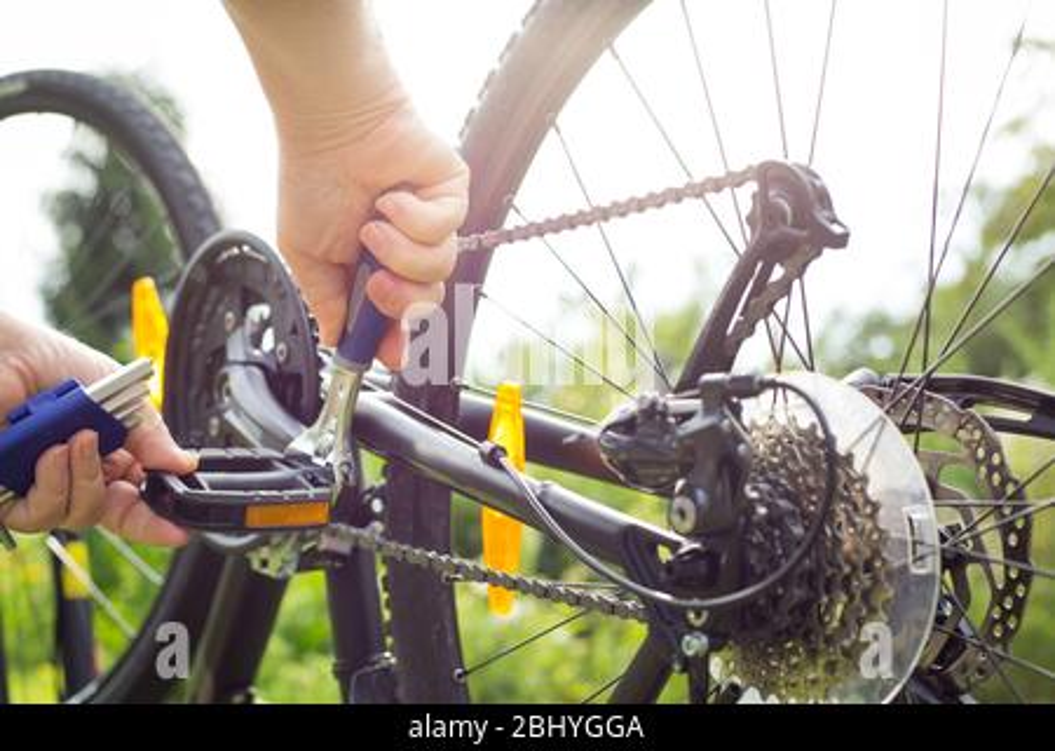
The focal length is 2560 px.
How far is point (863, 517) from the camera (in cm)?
111.1
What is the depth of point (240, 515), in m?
1.26
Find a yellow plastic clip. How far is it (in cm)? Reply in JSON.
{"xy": [493, 519], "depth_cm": 132.0}
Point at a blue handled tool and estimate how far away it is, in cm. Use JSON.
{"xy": [345, 381], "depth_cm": 131.1}
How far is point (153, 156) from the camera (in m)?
1.73
